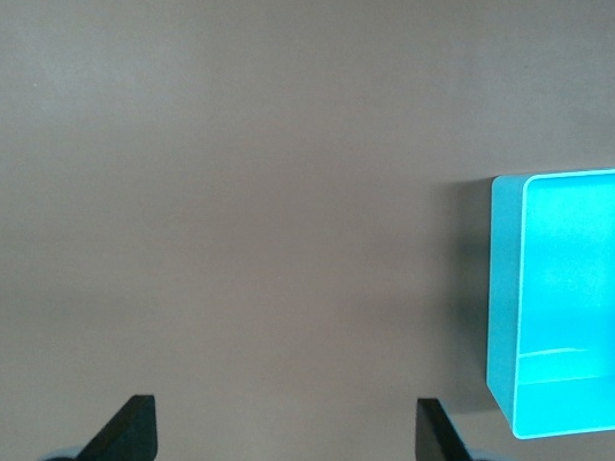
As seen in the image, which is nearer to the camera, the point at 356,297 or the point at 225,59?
the point at 225,59

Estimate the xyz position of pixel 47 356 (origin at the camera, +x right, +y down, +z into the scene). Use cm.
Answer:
(-34.8, 17.0, 59.5)

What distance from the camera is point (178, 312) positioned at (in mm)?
586

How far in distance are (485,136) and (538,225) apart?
5.50 inches

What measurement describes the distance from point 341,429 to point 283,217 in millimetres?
320

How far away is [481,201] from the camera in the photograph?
56.6 cm

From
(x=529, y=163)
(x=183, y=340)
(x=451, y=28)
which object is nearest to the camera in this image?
(x=451, y=28)

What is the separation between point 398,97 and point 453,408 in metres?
0.44

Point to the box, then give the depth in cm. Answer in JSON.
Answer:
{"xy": [506, 300], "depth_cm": 52.8}

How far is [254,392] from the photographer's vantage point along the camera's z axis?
61.4 cm

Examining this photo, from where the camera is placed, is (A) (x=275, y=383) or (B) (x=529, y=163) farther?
(A) (x=275, y=383)

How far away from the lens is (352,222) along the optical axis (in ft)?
1.86

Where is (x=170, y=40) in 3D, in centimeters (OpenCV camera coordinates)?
(-15.7, -21.7, 51.9)

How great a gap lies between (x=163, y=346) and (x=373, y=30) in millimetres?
478

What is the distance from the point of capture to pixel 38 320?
58.4 centimetres

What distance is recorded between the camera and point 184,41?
1.704 ft

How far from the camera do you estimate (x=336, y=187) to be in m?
0.56

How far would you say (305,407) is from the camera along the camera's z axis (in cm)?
62.1
